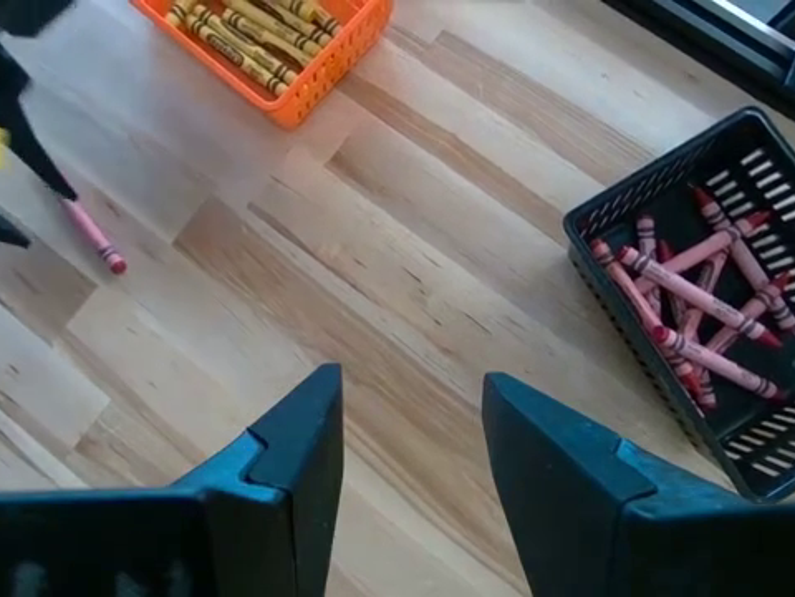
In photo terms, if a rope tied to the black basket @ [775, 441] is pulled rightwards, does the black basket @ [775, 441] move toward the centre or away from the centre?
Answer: Away from the centre
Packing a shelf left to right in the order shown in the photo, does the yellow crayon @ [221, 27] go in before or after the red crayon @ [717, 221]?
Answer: Before
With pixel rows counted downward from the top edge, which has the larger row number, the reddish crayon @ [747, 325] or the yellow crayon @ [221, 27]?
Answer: The reddish crayon
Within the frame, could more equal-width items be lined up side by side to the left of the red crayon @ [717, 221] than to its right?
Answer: Yes
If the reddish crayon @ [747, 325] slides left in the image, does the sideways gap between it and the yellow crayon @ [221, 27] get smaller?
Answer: Yes
